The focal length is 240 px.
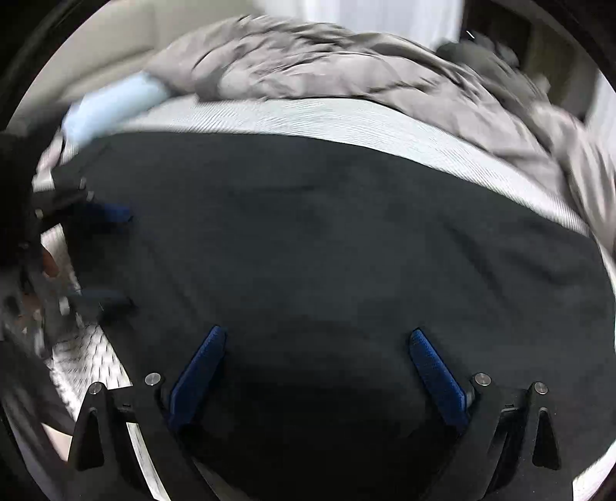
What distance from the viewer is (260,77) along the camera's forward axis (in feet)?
1.671

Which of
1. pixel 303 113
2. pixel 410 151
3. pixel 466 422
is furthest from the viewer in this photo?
pixel 303 113

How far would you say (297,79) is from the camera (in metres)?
0.510

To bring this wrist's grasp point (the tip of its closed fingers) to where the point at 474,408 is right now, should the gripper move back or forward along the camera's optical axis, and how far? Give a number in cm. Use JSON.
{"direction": "back", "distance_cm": 7.2}

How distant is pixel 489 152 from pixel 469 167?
0.157 meters

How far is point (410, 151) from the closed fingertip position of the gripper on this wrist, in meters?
0.353

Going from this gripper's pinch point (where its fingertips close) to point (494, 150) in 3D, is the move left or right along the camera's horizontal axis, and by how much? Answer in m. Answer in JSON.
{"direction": "right", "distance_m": 0.404}

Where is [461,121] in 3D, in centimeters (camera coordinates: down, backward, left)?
(-32.5, -41.3, -33.9)

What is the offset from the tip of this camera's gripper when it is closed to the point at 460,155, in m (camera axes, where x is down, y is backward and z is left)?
(-0.240, -0.237, -0.276)

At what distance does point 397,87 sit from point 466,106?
0.612ft

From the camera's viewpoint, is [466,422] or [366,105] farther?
[366,105]

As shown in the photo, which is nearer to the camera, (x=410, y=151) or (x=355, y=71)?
(x=410, y=151)

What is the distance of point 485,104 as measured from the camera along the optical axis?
0.384 m

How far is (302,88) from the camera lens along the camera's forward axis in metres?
0.524

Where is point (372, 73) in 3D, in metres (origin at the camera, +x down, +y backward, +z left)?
(-0.508, -0.487, -0.152)

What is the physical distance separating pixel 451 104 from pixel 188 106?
0.740 m

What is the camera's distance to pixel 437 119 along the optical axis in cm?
44.1

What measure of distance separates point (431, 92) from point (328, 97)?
0.274 m

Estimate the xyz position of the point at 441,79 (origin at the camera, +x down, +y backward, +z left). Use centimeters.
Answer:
(-49.0, -43.9, -33.9)

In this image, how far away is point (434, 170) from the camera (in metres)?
0.325

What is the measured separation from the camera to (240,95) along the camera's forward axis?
52.2cm

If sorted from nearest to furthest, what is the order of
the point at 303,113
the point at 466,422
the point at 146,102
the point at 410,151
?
the point at 466,422 → the point at 410,151 → the point at 303,113 → the point at 146,102

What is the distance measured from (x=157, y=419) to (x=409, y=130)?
0.541m

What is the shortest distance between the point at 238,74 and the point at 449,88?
23.06 inches

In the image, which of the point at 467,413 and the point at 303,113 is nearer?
the point at 467,413

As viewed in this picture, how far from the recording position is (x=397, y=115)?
1.530 feet

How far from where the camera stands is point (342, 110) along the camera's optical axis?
46.5 cm
